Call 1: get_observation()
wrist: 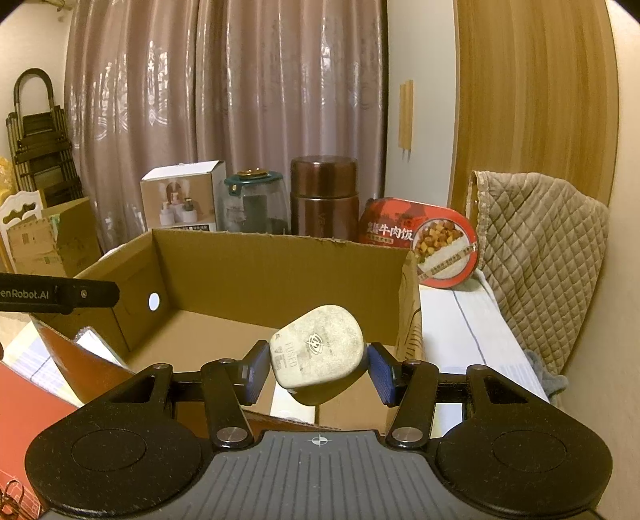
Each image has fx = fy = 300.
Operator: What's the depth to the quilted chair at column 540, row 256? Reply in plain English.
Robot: Its depth is about 50.1 cm.
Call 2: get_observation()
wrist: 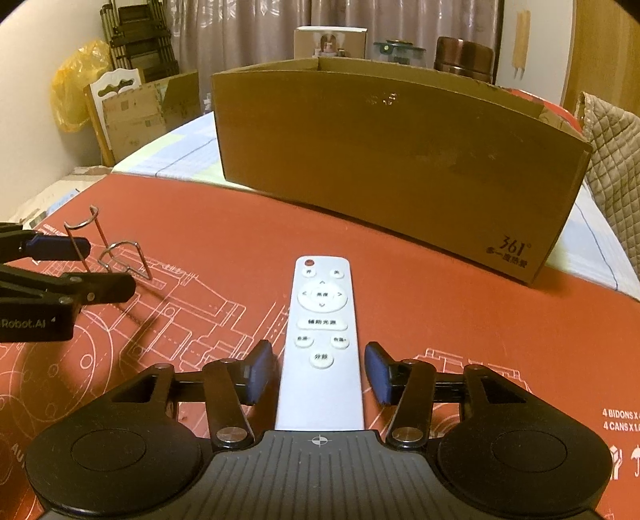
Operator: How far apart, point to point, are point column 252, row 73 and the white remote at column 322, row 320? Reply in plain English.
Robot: About 21.6 cm, straight-line.
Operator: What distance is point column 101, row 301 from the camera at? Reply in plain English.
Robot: Around 13.0 cm.
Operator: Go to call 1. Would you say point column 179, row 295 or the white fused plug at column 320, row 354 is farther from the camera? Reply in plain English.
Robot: The more distant is point column 179, row 295.
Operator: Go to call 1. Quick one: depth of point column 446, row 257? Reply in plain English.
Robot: 44.3 cm or so.
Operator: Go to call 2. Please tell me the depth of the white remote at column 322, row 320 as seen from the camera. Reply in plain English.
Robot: Roughly 15.0 cm from the viewpoint.
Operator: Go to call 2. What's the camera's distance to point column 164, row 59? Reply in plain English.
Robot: About 132.2 cm from the camera.
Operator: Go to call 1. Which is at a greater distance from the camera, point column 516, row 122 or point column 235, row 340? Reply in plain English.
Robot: Point column 516, row 122 is farther.
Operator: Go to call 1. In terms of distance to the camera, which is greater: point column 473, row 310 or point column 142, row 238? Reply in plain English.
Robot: Point column 473, row 310 is the more distant one.
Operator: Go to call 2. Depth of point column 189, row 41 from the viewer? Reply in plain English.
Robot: 126.2 cm.
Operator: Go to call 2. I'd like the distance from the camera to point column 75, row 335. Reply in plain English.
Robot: That's 16.5 cm.
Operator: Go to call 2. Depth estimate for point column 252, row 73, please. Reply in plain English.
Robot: Point column 252, row 73 sits about 21.1 cm away.
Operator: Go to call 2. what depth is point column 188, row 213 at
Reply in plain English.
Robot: Around 27.9 cm.
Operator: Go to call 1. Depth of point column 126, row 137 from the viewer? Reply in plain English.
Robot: It's about 121.4 cm away.
